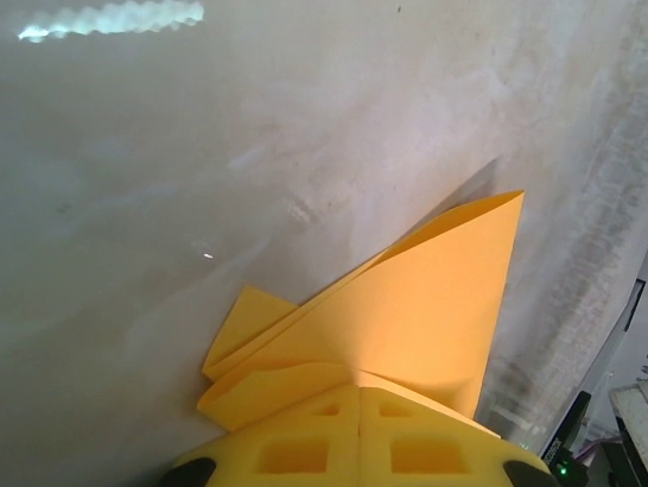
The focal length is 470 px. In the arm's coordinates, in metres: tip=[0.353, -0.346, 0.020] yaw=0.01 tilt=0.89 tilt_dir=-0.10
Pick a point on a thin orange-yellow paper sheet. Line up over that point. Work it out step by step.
Thin orange-yellow paper sheet: at (408, 318)
Going straight down, the gripper lands at: (344, 399)
Offset right in the picture ~ 0.018 m
Offset up in the picture ~ 0.011 m
Picture right, in the arm's axes = (cos(yaw), sin(yaw)) = (cos(0.01), sin(0.01)) = (1.000, 0.010)
Picture up, in the arm's axes = (-sin(yaw), cos(yaw)) = (-0.010, 1.000)
Move = offset right * picture right + offset up * picture up = 0.018 * (1.000, 0.010) + 0.011 * (-0.010, 1.000) = (0.018, 0.011) m
Goal = tip + move = (0.353, -0.346) + (0.018, 0.011) = (0.371, -0.335) m
Distance to move = sqrt(0.018**2 + 0.011**2) = 0.021 m
Lined up already (within 0.02 m)? 0.021 >= 0.02, so no
